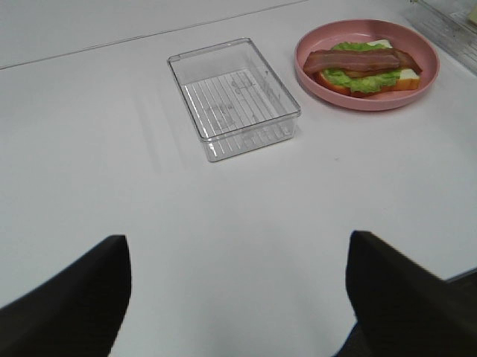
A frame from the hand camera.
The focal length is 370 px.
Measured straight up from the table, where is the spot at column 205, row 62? 2.7 cm
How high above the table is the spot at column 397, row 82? 2.3 cm
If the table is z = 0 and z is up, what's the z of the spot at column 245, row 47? 4.1 cm
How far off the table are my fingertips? 24.5 cm
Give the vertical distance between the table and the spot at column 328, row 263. 0.0 cm
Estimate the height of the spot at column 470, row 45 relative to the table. 3.6 cm
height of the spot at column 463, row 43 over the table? 3.0 cm
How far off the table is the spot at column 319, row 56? 3.7 cm
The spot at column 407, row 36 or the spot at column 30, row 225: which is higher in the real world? the spot at column 407, row 36
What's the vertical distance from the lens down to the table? 35.8 cm
